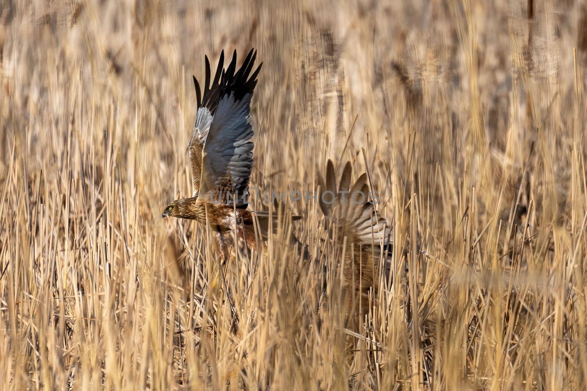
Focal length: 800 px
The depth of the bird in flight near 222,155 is 8.6 ft.
